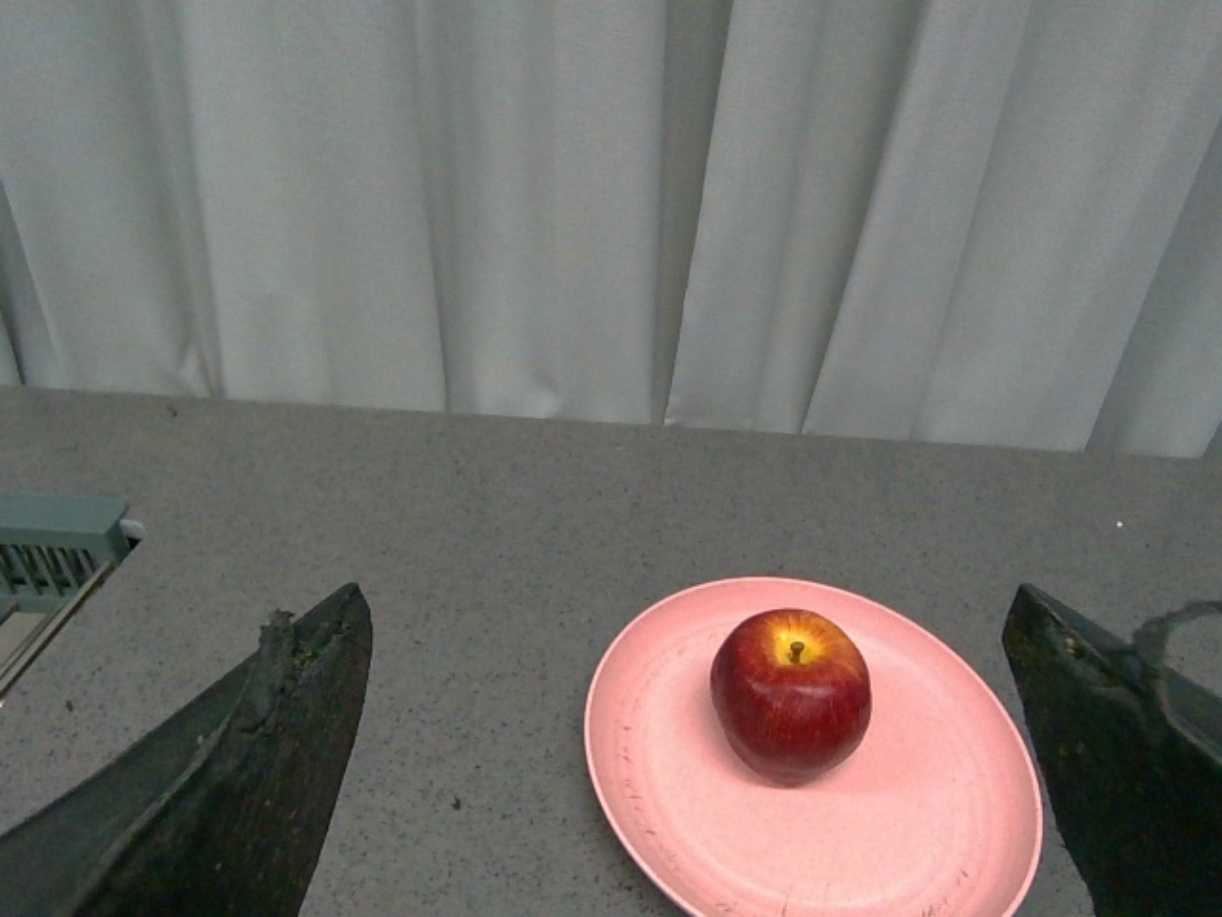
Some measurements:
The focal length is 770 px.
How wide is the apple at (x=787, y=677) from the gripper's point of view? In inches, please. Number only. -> 3.0
